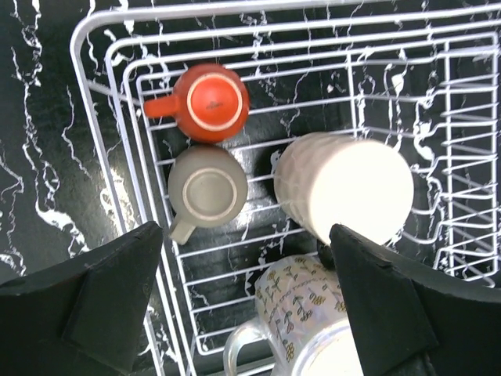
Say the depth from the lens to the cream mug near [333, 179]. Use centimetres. It's roughly 20.6 cm from the lens.
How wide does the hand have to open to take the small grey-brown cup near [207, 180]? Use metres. 0.058 m wide.
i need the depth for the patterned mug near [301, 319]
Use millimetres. 215 mm or so.
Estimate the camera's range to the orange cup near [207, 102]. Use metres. Looks like 0.211 m.
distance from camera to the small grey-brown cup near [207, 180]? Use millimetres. 223 mm or so.
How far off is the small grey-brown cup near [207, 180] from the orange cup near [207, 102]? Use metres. Around 0.055 m.
